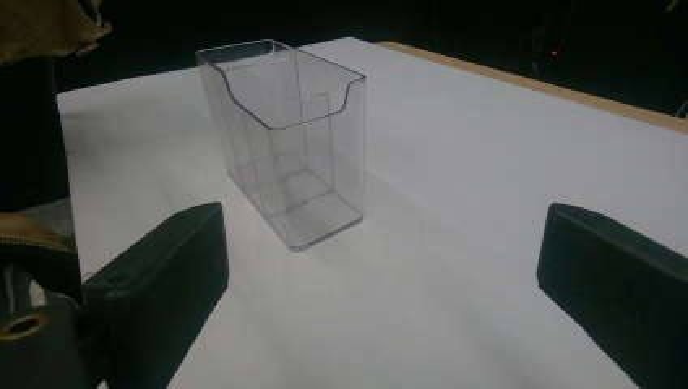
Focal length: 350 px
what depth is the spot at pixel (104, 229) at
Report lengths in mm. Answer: It's about 253 mm away.
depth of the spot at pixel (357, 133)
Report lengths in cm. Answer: Looks like 20.6 cm.
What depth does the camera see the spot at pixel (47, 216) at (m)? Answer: It's about 1.337 m away.
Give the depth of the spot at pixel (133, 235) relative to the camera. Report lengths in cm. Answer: Looks like 24.5 cm.
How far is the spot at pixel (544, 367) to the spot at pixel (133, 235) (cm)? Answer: They're about 25.9 cm apart.
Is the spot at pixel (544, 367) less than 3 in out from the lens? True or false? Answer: False.
